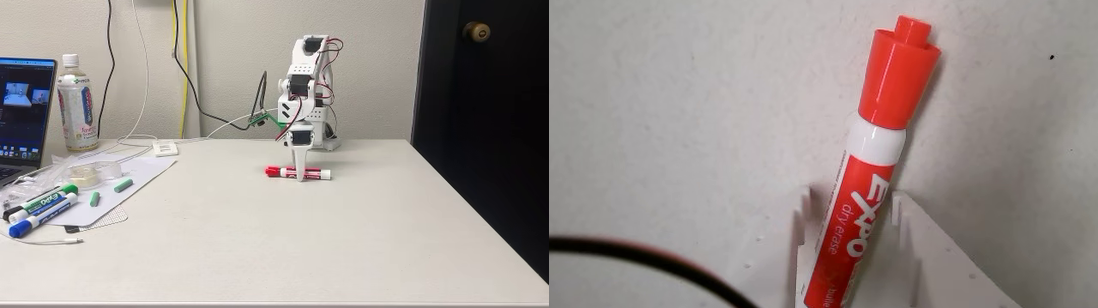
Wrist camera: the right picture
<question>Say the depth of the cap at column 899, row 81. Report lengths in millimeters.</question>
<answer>104 mm.</answer>
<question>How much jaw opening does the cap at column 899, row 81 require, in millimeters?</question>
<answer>19 mm.</answer>
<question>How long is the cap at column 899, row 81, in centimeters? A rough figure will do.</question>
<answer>3 cm.</answer>
